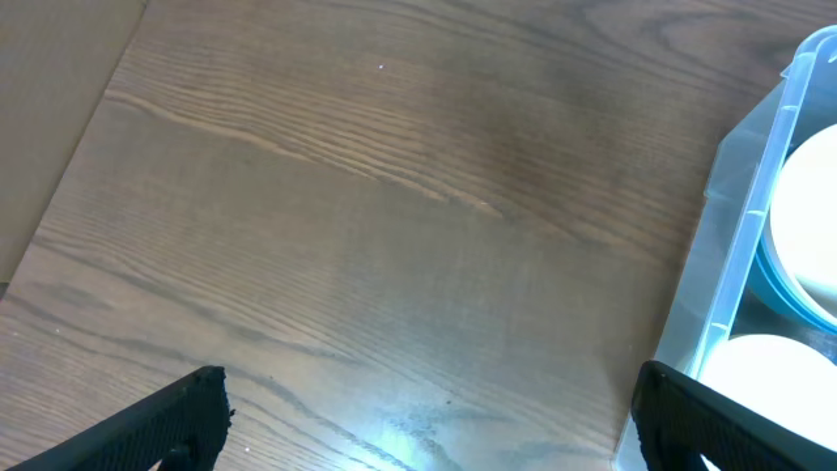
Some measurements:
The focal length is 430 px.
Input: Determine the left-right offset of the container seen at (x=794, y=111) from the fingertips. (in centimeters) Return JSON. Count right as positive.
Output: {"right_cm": 24.7}
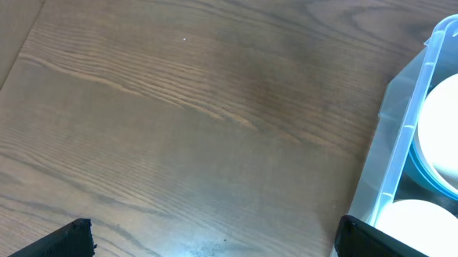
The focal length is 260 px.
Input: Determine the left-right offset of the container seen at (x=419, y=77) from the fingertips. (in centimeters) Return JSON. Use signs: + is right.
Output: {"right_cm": 22.7}
